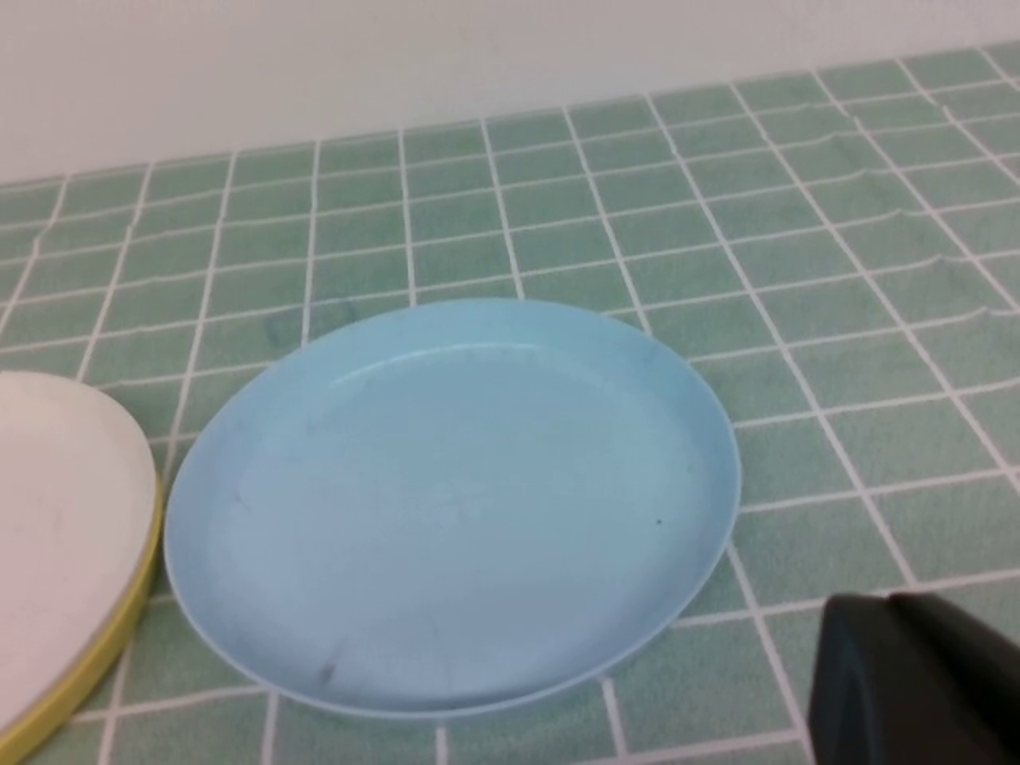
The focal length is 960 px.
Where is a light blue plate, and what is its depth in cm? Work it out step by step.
Position in the image: (466, 501)
Edges: (167, 564), (737, 455)
Apparent size = √((737 - 167)² + (564 - 455)²) = 580 px
Actual size ≈ 18.9 cm
Distance from the camera = focal length × actual size / apparent size = 960 × 18.9 / 580 = 31.3 cm
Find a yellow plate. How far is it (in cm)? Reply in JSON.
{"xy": [80, 485], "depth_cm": 35.1}
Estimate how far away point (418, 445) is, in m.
0.356
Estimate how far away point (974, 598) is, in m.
0.292
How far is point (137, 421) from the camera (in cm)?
38.1
